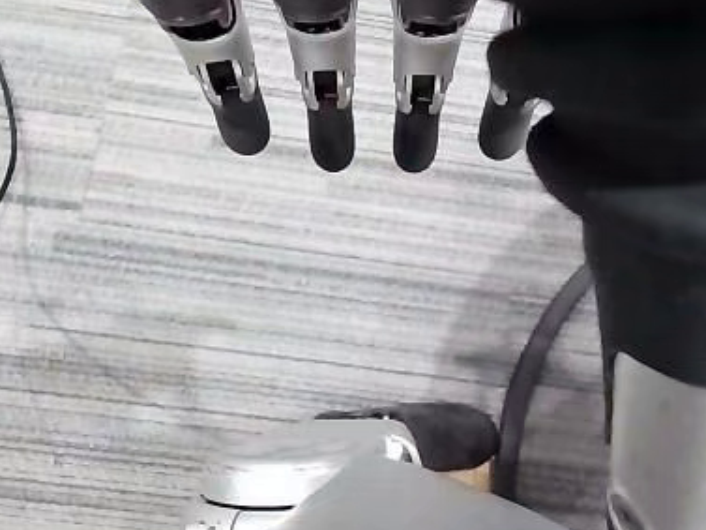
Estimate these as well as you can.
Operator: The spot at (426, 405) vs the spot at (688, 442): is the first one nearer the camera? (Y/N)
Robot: N.
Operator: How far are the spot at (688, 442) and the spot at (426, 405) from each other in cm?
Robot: roughly 50.9 cm
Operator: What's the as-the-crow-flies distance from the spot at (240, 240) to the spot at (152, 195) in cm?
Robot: 10.8 cm or so.
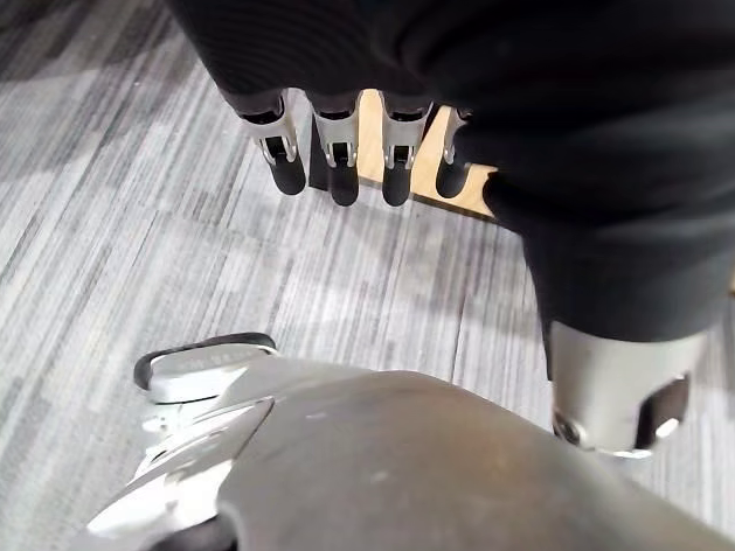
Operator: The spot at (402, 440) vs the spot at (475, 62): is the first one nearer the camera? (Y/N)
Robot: N.
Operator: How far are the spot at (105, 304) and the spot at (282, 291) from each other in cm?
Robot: roughly 25.7 cm
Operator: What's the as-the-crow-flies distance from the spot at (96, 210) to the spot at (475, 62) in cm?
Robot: 70.7 cm or so.
